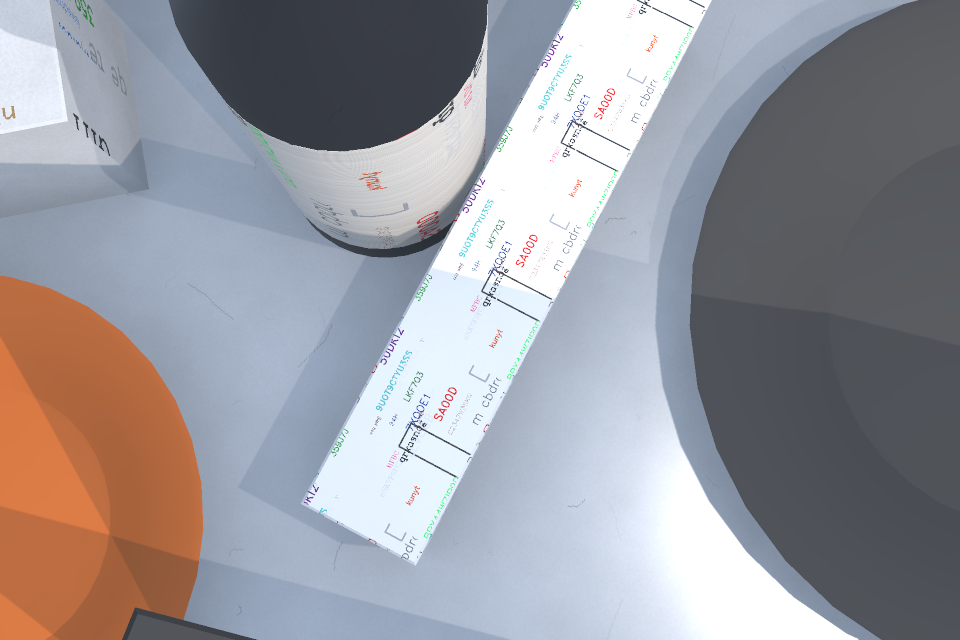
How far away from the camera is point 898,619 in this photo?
324 millimetres

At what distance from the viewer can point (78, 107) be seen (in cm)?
30.0

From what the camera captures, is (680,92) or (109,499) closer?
(109,499)

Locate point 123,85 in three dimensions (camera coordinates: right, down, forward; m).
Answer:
(-0.123, -0.081, 0.353)

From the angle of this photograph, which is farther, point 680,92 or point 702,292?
point 680,92

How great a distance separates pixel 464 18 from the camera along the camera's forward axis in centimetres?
21.4

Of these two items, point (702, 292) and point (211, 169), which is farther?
point (211, 169)

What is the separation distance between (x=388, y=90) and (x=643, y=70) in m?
0.128

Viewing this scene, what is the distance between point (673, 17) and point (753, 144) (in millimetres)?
54

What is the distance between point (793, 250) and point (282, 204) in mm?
176

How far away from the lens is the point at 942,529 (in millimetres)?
337

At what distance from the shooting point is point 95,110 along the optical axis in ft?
1.035

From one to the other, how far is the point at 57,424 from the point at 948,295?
1.001 ft

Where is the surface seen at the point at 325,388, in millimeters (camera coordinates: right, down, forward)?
(-53, 23, 350)

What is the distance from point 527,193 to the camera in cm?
31.0

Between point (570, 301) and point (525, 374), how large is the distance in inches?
1.17

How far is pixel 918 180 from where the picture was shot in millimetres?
356

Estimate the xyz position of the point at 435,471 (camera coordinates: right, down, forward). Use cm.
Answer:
(-1.3, 4.4, 29.8)

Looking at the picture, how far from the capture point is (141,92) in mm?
365

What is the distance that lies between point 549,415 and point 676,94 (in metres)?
0.123

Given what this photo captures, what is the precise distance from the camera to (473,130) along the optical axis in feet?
0.919
